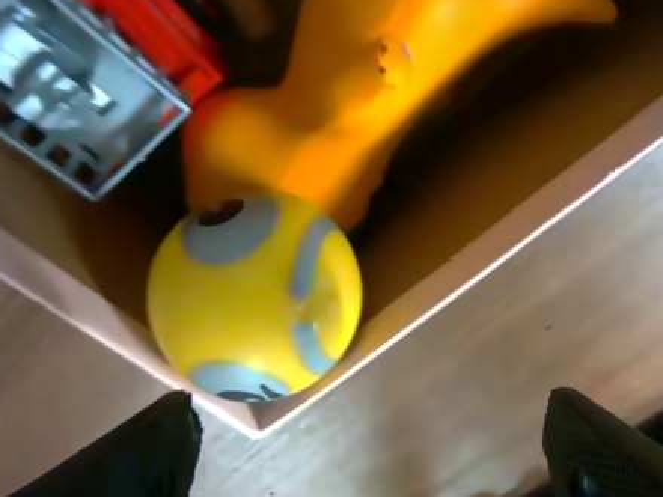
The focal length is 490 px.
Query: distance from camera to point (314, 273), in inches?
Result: 4.9 in or so.
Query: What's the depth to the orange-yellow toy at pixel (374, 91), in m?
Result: It's 0.135 m away.
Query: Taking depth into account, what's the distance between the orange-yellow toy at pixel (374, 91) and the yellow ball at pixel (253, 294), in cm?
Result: Roughly 6.4 cm in a straight line.
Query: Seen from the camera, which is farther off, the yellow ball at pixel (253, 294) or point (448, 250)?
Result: Farther: point (448, 250)
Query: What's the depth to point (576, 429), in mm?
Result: About 81 mm from the camera.
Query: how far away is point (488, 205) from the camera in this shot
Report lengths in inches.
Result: 5.6 in, roughly.
